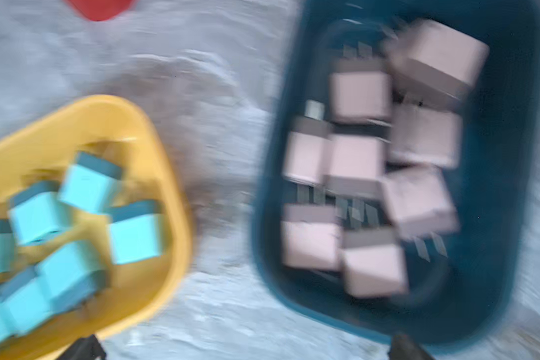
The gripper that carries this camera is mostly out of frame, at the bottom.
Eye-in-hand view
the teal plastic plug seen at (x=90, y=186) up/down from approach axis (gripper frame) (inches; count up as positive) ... -2.2
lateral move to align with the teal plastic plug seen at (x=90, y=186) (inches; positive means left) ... 5.6
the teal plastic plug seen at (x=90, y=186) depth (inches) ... 11.5
